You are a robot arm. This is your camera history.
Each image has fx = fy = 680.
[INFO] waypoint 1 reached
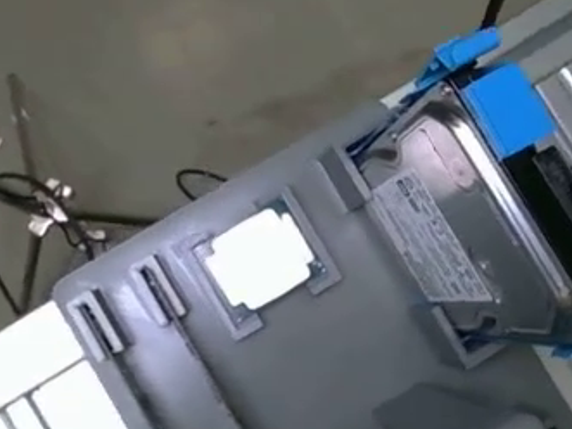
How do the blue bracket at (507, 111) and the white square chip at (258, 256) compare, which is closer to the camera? The blue bracket.
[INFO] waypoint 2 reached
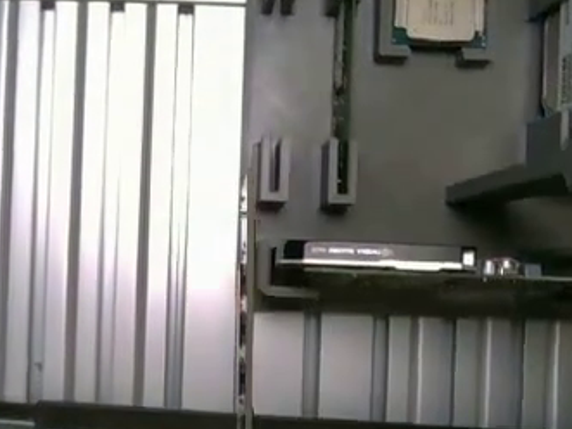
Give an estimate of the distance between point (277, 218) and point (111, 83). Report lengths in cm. 12.3 cm.
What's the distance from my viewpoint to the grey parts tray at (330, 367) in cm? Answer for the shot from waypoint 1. 36.0 cm.
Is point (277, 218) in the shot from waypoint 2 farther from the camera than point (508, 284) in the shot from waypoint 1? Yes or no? Yes.
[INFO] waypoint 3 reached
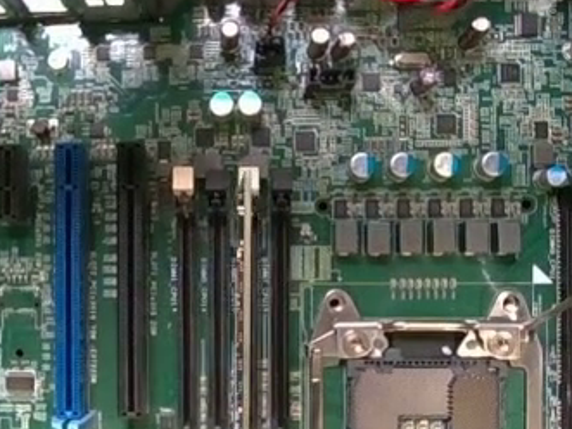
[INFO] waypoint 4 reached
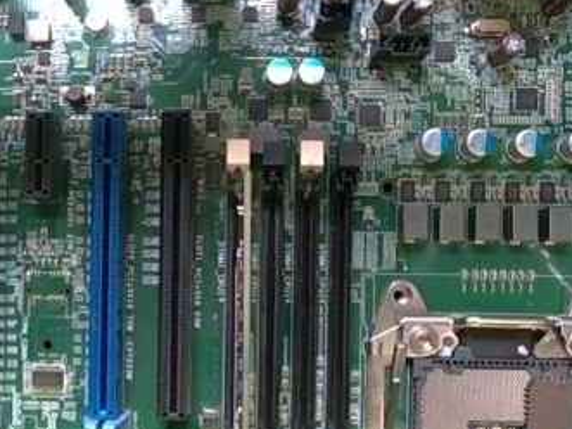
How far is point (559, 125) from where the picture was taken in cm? 21.7 cm.
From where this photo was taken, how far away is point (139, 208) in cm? 20.6 cm.
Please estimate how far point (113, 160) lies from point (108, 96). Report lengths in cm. 2.3 cm.
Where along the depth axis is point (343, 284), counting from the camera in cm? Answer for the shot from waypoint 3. 23.0 cm.
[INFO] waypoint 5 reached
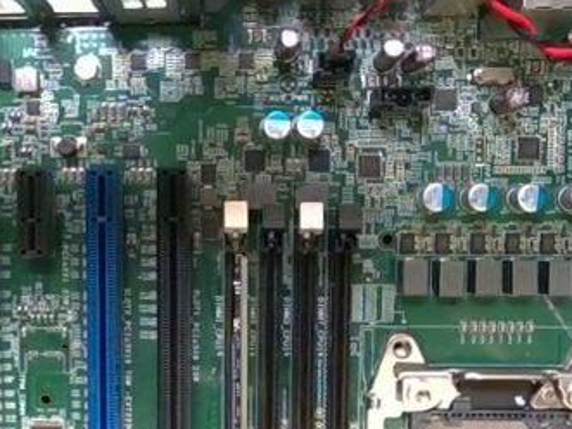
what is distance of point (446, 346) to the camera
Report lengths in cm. 20.8 cm.
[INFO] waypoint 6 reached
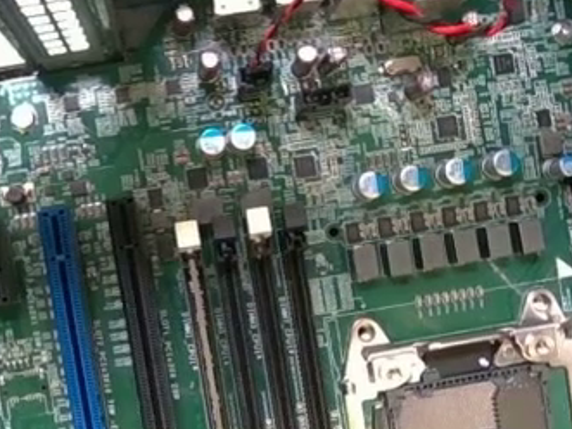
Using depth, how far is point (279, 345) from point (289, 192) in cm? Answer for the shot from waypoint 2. 8.7 cm.
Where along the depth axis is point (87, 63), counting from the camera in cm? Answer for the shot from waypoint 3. 23.1 cm.
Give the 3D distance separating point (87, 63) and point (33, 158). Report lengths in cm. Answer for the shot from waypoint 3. 3.7 cm.
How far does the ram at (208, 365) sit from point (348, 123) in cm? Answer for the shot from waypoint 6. 8.7 cm.
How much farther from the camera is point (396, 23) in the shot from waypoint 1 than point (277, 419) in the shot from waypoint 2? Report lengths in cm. 93.4 cm.
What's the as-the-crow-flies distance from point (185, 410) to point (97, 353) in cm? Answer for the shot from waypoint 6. 3.3 cm.
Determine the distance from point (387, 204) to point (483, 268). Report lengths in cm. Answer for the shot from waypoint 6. 3.6 cm.
